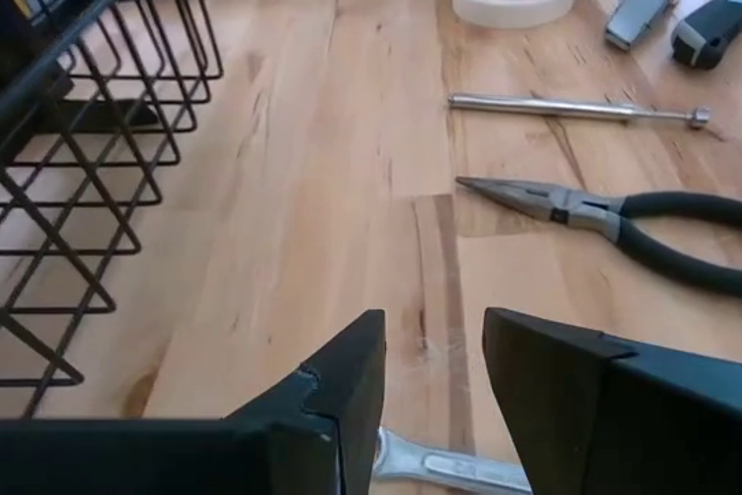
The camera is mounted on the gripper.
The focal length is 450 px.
How much more forward travel do the fingers need to be level with the silver wrench seen at (447, 465) in inches? Number only.
=> 0.7
the move, not forward, that aims the claw at the silver wrench seen at (447, 465) in inches?
=> right 0.2 / down 2.4
